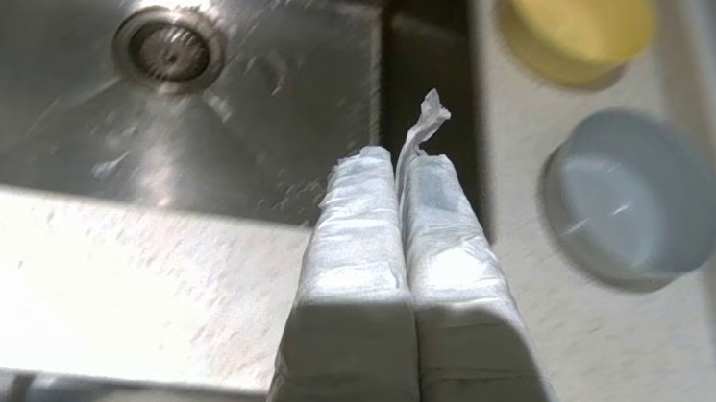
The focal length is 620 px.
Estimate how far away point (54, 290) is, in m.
0.320
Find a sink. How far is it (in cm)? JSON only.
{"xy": [119, 121], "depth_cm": 62.0}
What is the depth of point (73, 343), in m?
0.312
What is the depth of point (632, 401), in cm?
37.0
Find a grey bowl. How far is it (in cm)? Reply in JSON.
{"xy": [629, 197], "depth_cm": 42.8}
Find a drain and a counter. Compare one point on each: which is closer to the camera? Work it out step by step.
Drain: at (167, 47), depth: about 66.6 cm
Counter: at (629, 361), depth: about 38.1 cm
Compare the depths: 38.1 < 66.6
Answer: counter
